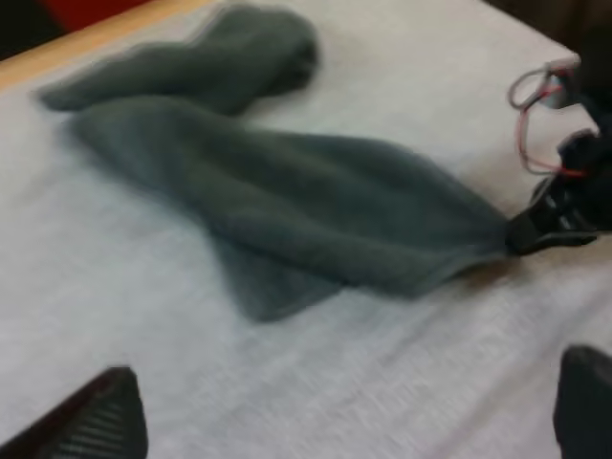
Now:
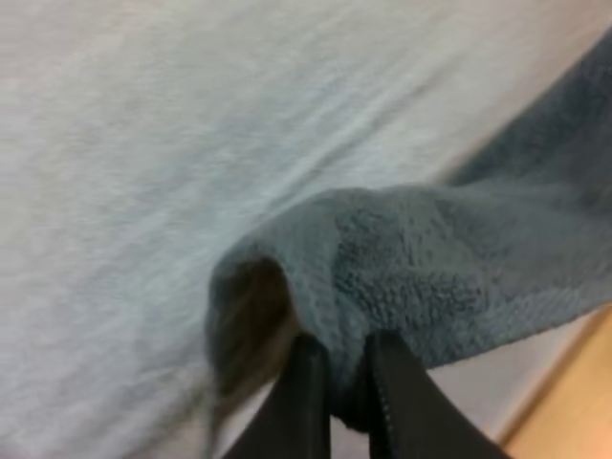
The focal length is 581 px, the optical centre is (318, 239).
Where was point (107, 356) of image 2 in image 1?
out of view
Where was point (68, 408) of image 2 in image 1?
out of view
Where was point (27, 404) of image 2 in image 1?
out of view
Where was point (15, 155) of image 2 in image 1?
[154, 271]
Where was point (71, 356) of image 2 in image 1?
out of view
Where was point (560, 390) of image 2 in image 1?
out of view
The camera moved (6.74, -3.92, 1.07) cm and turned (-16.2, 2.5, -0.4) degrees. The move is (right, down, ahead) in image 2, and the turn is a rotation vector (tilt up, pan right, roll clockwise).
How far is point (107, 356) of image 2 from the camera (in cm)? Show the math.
Same point in image 1: out of view, so can't triangulate
Depth by eye ≈ 36.7 cm
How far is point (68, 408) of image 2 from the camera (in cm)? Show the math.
Same point in image 1: out of view, so can't triangulate
Depth by eye ≈ 35.5 cm
